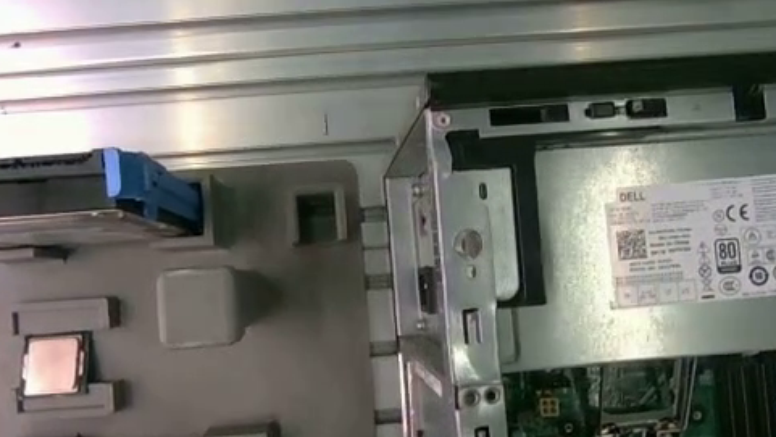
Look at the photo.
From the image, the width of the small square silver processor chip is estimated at 1.4 inches.
